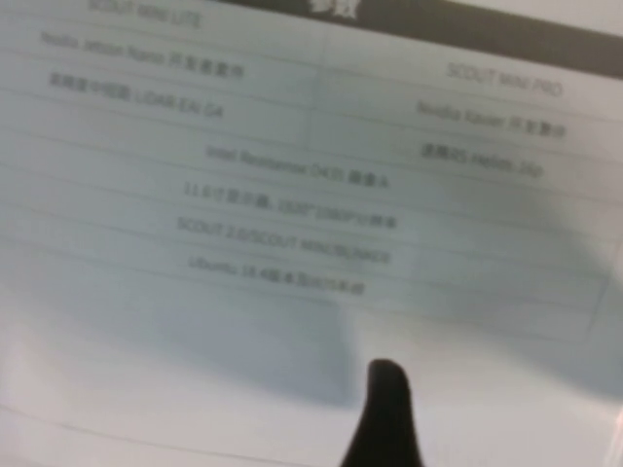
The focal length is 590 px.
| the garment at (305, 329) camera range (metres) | Not in the image |
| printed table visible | 1 |
